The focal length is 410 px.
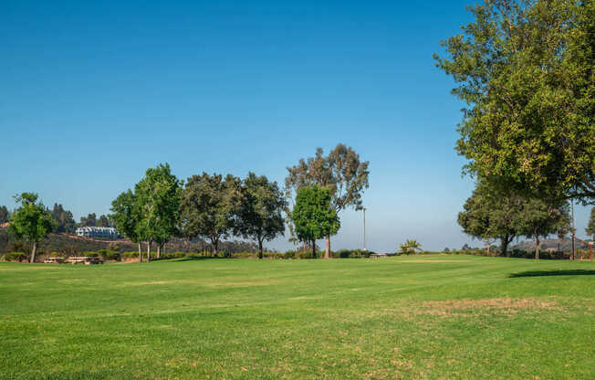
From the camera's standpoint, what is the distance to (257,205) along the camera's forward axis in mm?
73562

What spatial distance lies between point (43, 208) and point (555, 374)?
210 ft

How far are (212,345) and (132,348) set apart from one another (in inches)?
52.7

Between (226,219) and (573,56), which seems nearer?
(573,56)

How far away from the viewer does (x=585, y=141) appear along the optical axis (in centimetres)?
1669

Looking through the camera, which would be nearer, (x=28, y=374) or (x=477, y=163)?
(x=28, y=374)

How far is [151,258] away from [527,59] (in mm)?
59444

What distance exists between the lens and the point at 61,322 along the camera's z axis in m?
8.87

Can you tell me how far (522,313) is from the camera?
35.8 ft

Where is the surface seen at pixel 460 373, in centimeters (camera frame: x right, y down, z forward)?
(255, 287, 643)

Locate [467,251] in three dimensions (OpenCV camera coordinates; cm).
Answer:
(3089, 1118, 7438)

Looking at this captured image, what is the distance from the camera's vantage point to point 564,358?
7.20 metres

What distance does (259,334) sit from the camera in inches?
329

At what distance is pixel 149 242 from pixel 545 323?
2245 inches

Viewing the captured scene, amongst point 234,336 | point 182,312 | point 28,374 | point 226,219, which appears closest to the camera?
point 28,374

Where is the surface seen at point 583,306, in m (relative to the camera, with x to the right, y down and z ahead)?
(8.21, 3.34, 11.76)

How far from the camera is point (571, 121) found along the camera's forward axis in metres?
16.5

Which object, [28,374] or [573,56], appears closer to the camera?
[28,374]

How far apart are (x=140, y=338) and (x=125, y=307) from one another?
5968mm

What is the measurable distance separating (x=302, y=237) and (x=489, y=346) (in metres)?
64.5

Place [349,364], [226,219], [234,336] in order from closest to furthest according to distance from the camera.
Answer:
[349,364]
[234,336]
[226,219]

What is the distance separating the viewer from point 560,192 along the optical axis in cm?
2089

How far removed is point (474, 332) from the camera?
8883 mm
